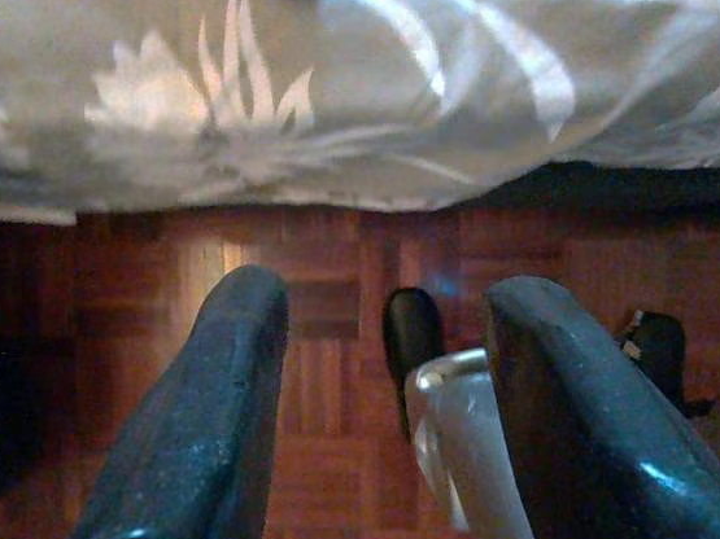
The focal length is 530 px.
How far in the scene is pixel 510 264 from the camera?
655 mm

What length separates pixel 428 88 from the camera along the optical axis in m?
0.248

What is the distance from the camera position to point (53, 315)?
672mm

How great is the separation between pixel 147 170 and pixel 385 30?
16.5cm

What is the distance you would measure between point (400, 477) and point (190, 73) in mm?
571

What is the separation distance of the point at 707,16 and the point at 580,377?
0.236 metres

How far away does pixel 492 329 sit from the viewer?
0.331 feet

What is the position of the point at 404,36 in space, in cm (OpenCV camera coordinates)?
(2.0, -10.6, 23.6)

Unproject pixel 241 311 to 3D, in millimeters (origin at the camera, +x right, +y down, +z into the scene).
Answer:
(-18, 7, 79)

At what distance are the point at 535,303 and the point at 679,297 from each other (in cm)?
67.5

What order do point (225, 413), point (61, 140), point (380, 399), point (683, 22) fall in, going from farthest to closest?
point (380, 399) → point (61, 140) → point (683, 22) → point (225, 413)

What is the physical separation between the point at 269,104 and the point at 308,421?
500 mm

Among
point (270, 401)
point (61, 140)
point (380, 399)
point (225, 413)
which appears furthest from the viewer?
point (380, 399)

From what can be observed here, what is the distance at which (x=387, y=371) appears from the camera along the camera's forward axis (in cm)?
66.5

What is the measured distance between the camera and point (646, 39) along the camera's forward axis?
23.2cm

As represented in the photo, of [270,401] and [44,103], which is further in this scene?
[44,103]

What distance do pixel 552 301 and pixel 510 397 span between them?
0.019 m

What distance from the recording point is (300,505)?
677 millimetres

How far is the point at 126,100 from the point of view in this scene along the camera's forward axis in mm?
254

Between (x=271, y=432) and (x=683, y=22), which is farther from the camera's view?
(x=683, y=22)

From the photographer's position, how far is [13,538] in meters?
0.689

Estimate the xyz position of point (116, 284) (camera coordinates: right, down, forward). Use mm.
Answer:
(-317, 20, 667)

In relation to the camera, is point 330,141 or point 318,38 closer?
point 318,38
